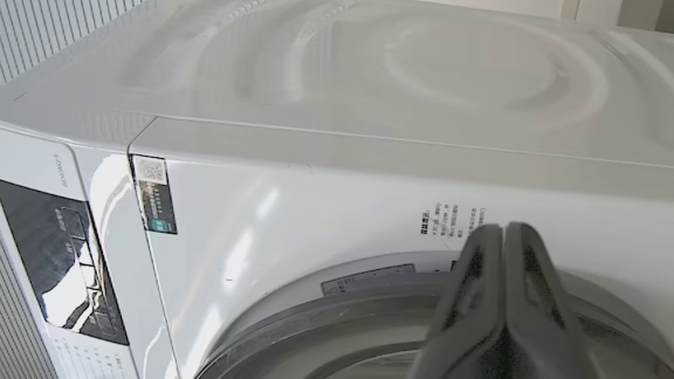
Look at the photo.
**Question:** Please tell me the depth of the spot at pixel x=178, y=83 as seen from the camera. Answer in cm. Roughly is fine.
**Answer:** 50 centimeters

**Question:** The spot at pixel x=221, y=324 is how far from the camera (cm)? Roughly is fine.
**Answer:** 50 centimeters

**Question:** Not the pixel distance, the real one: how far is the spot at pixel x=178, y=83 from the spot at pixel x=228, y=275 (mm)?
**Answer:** 157 millimeters

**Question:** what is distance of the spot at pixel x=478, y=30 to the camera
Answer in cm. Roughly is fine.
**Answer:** 59 centimeters

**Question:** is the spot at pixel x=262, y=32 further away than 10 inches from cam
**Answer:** yep

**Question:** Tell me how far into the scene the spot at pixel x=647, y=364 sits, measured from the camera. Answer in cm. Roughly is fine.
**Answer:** 40 centimeters

